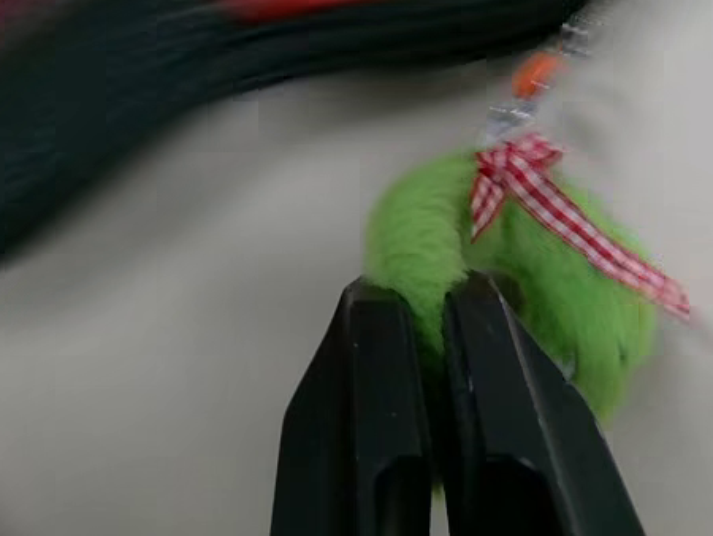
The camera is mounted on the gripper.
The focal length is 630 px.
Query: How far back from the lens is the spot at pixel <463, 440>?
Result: 6.7 cm
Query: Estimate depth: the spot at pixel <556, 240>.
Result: 10.3 cm
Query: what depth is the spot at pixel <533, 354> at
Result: 7.5 cm
